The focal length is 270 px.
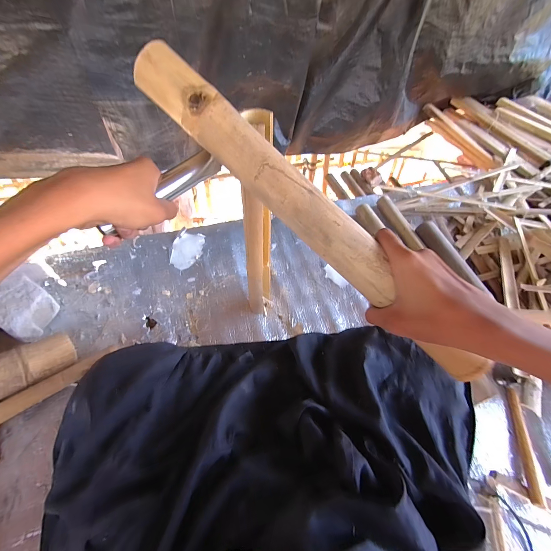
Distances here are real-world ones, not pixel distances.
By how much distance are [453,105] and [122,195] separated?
189.5 centimetres

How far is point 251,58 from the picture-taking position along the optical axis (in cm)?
97.6

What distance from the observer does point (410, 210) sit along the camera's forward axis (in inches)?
41.85

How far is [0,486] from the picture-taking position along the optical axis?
0.51 m

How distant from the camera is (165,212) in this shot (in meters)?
0.30

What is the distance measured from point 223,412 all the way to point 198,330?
0.32 meters

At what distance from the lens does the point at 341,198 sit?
1151mm

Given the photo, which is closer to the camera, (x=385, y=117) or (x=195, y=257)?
(x=195, y=257)

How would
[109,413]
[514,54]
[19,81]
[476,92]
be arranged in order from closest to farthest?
1. [109,413]
2. [19,81]
3. [514,54]
4. [476,92]

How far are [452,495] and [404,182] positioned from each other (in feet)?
7.02

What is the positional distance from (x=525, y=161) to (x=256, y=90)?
1.16 meters

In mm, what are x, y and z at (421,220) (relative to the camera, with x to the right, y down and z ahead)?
(569, -216, 1050)

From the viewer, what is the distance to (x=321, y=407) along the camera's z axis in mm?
444

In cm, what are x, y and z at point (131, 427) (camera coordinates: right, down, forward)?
(-23.9, 25.3, 44.8)

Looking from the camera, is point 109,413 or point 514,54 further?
point 514,54

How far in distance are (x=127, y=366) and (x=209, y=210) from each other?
1.34 m

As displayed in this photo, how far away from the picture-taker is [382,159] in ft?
5.79

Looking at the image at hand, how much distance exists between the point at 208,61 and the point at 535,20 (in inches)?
52.52

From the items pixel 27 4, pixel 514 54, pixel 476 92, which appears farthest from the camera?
pixel 476 92

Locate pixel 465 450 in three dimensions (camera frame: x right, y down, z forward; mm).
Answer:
(315, 290, 446)

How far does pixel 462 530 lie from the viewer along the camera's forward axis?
13.82 inches

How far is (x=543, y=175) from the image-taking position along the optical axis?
1.06 m

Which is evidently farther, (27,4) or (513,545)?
(27,4)
